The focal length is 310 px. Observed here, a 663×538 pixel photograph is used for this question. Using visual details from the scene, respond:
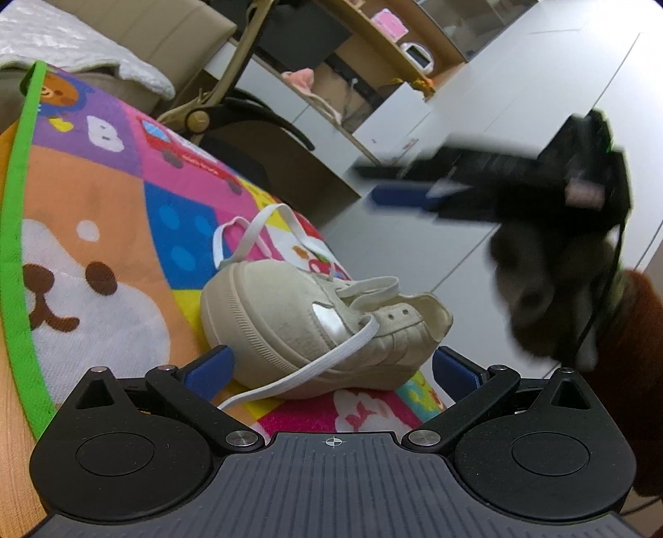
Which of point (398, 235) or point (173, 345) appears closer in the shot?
point (173, 345)

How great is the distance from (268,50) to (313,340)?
1.638m

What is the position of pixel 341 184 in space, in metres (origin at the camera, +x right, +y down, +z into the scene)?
(0.046, -0.470, 1.618)

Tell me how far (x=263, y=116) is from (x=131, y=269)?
586mm

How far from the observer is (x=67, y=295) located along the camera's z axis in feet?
0.369

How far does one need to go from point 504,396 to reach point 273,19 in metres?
1.802

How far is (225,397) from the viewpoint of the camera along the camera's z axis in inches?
5.98

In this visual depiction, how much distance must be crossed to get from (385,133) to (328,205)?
1.587ft

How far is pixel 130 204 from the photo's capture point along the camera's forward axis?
18.9 cm

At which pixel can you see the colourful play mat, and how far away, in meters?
(115, 194), 0.177 meters

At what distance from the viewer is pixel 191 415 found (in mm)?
67

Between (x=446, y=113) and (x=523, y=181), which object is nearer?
(x=523, y=181)

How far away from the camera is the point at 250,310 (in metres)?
0.158

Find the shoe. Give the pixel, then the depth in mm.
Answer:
[315, 327], 164 mm

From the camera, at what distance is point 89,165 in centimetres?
15.9

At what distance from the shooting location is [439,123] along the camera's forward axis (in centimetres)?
122.4

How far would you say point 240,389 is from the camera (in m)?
0.164

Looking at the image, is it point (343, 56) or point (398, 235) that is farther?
point (343, 56)

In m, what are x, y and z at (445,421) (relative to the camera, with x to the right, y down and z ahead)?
(0.028, 0.037, 0.067)

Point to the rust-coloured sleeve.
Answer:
(630, 372)
